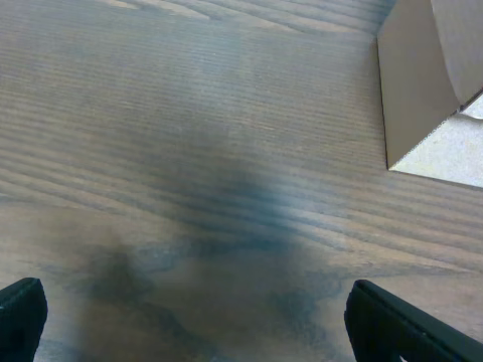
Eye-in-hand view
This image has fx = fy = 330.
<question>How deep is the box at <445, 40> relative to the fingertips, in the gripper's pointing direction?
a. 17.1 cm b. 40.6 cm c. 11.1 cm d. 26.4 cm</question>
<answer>c.</answer>
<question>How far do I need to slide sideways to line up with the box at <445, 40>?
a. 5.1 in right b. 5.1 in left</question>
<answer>a.</answer>
